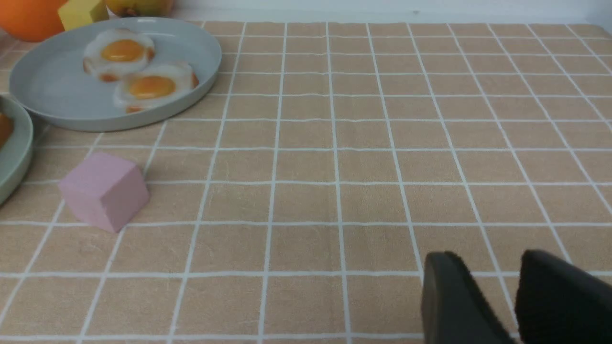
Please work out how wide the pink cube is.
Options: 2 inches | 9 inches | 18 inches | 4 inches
2 inches
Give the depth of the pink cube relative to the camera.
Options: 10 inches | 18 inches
10 inches
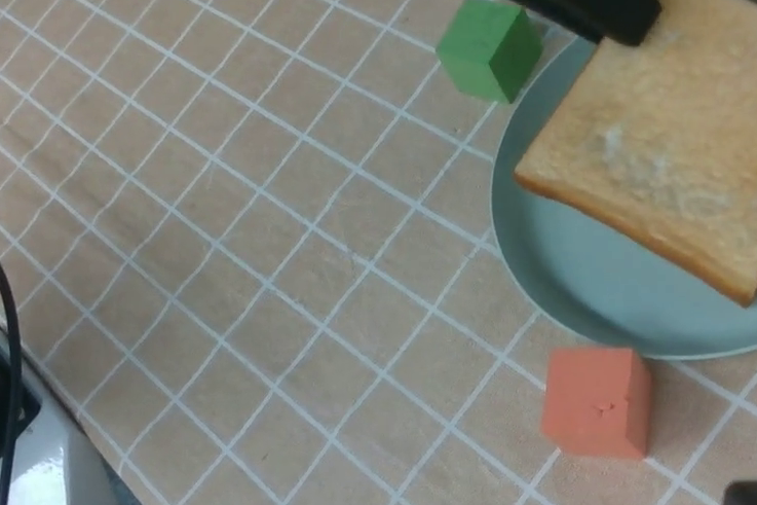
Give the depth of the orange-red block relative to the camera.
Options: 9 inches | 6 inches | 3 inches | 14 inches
14 inches
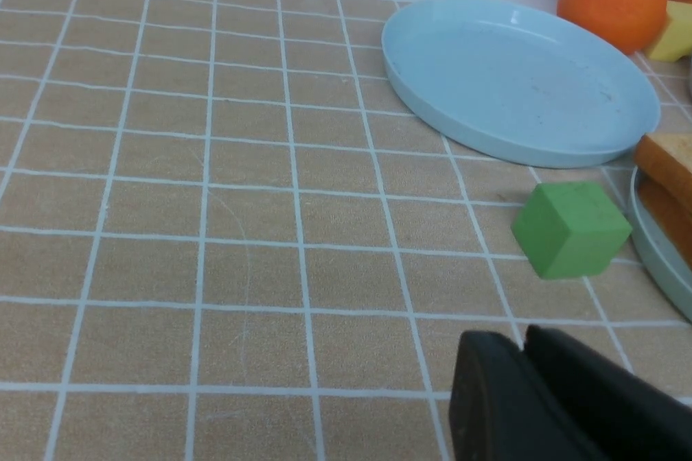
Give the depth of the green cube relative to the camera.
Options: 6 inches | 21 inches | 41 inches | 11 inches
11 inches
